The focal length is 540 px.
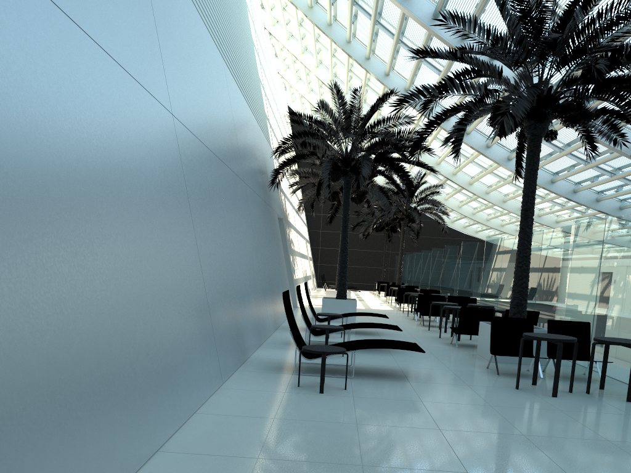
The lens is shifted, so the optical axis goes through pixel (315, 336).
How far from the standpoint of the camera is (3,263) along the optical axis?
2660mm

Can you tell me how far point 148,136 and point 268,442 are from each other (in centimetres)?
321

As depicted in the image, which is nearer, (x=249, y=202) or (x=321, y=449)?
(x=321, y=449)

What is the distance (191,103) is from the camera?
24.5ft

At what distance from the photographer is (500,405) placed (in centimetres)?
645

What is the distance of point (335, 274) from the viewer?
4030 centimetres

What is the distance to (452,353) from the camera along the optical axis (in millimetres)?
10479

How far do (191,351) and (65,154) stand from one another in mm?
2535

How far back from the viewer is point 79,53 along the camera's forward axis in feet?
13.0

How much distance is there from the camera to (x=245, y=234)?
10.4 metres

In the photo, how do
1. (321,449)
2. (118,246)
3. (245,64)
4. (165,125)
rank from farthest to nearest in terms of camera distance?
1. (245,64)
2. (165,125)
3. (321,449)
4. (118,246)

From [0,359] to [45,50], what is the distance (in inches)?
85.2

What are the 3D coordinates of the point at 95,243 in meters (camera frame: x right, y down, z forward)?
(-1.53, -0.64, 3.73)

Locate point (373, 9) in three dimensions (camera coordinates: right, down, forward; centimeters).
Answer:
(181, -1016, 1669)

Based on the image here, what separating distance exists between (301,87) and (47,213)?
107 feet

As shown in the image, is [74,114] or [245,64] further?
[245,64]

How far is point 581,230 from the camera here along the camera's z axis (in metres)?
9.34

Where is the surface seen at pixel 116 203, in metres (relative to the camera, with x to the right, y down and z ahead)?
(-1.56, -1.04, 4.21)

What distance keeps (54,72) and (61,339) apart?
1820 mm

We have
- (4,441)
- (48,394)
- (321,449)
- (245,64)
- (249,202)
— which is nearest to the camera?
(4,441)

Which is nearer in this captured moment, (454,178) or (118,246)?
(118,246)

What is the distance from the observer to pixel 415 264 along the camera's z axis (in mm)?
29108

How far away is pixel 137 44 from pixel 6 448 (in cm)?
457
